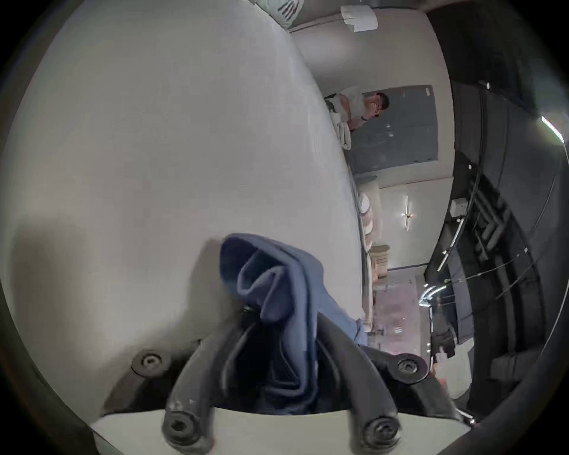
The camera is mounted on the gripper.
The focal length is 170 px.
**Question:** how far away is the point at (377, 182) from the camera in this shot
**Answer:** 282.5 centimeters

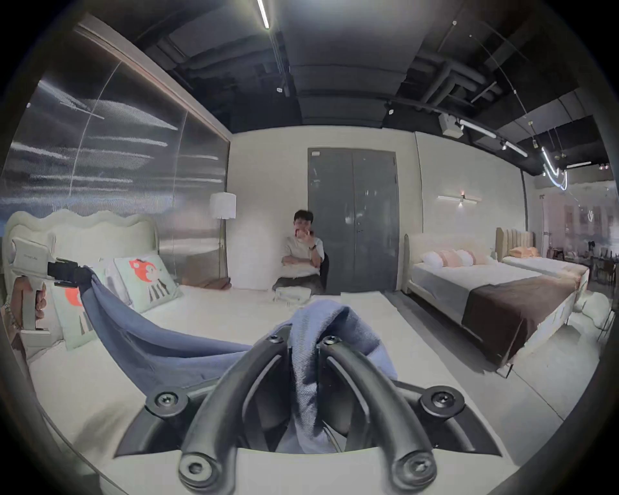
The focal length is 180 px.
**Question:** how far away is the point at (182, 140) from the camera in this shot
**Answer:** 159.4 centimeters

